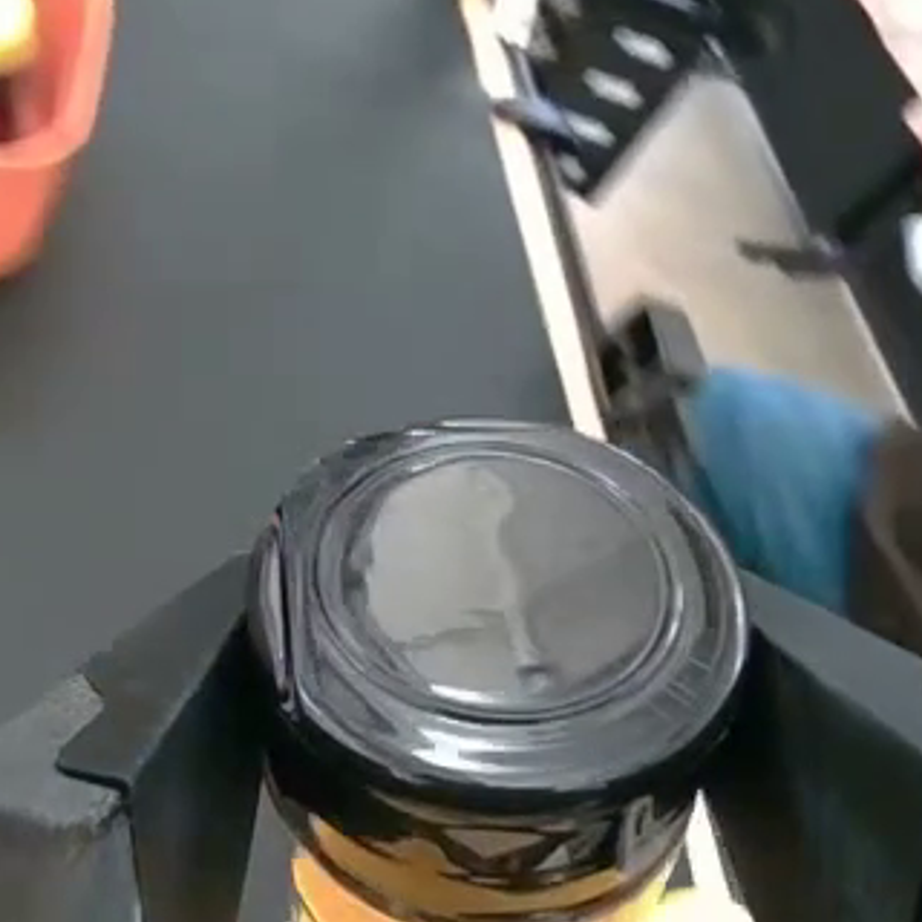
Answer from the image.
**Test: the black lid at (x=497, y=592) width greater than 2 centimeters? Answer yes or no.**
Yes

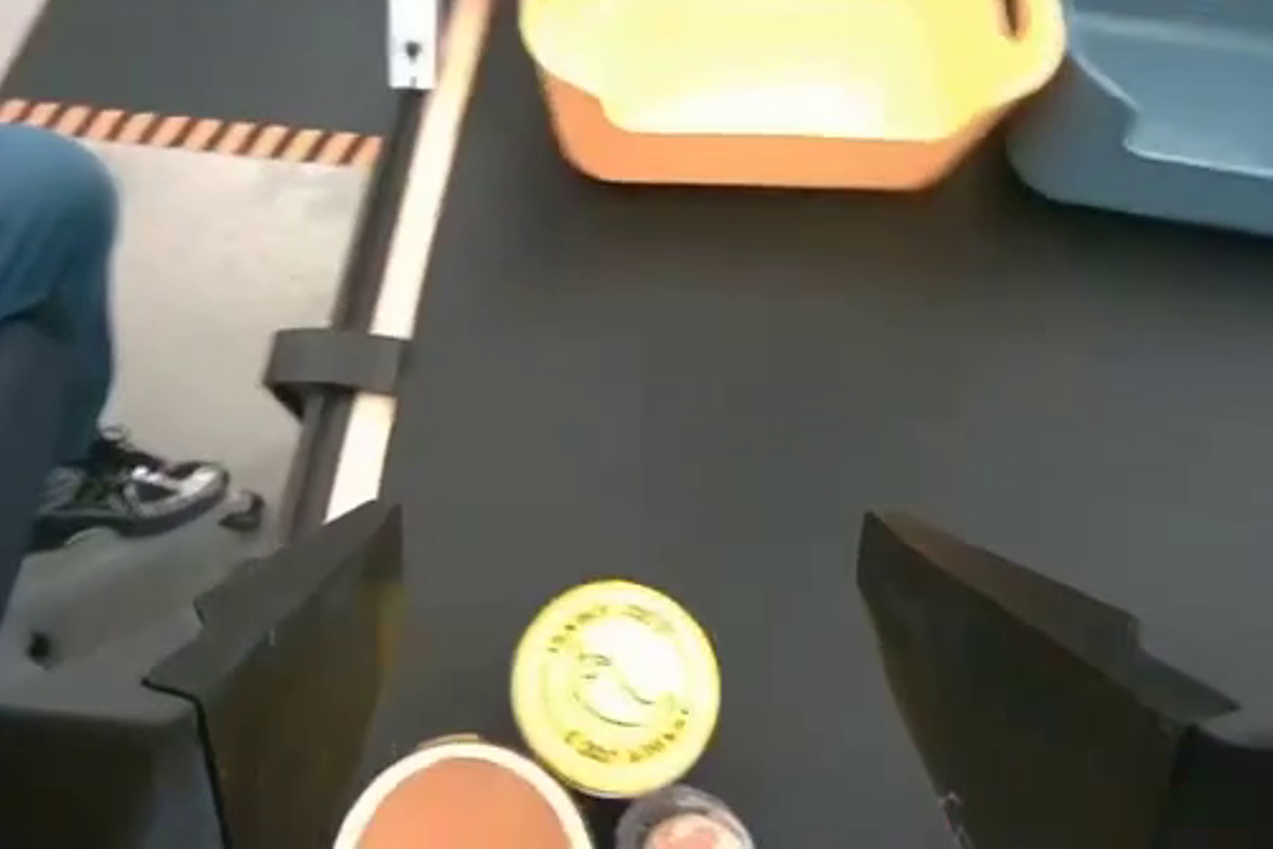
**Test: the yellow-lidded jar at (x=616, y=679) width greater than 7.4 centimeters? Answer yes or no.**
No

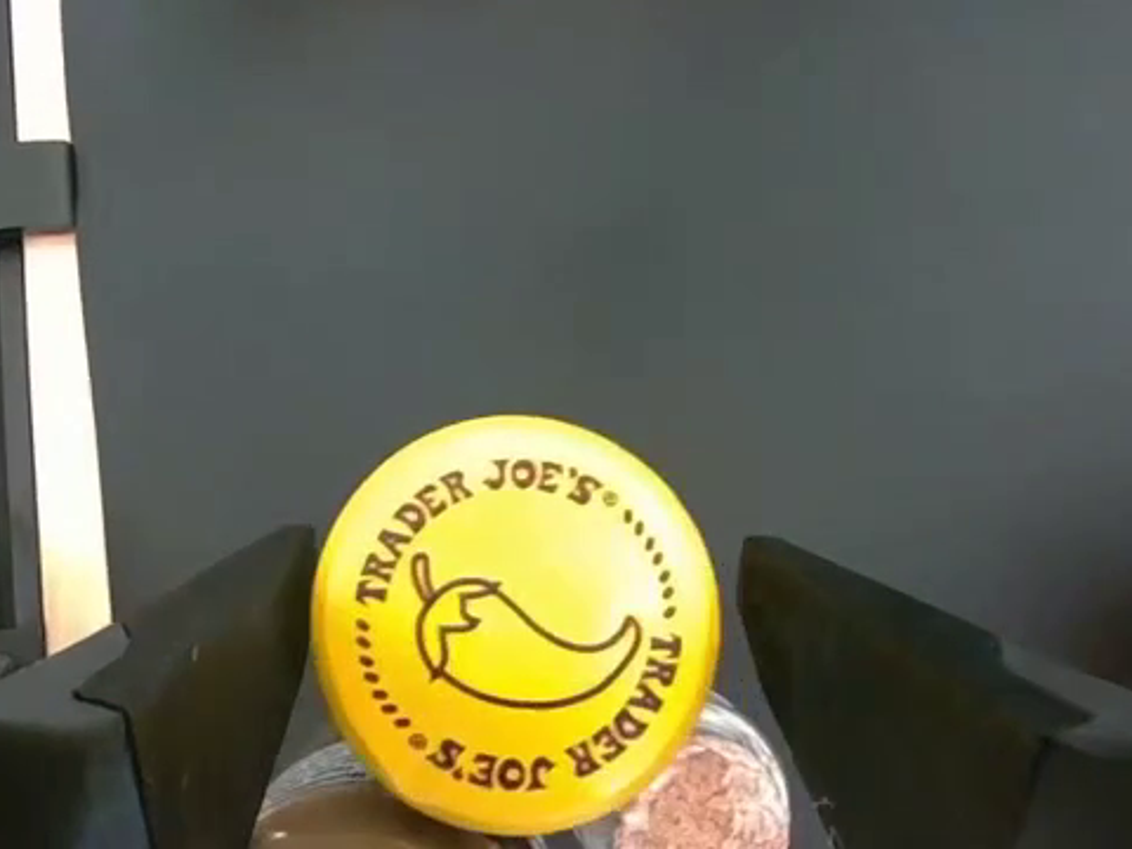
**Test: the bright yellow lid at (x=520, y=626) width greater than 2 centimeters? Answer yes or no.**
Yes

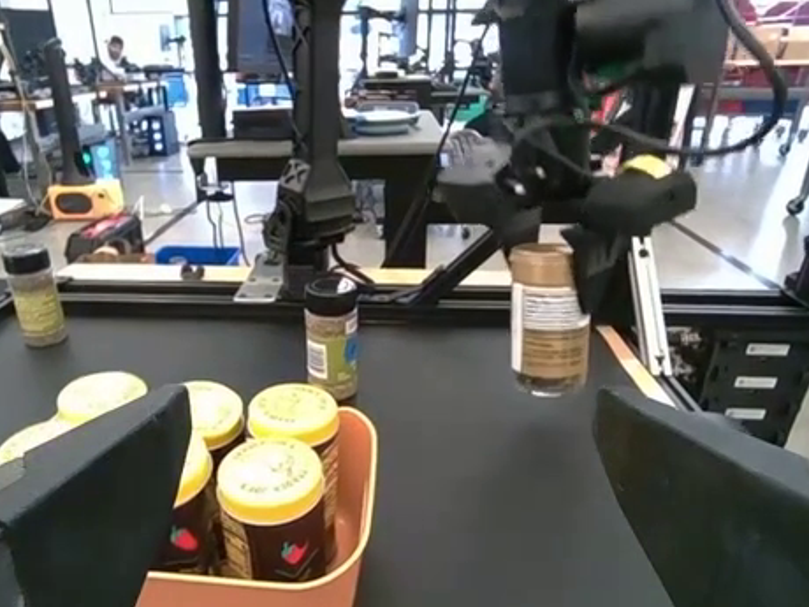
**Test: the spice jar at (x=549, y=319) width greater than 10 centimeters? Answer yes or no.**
No

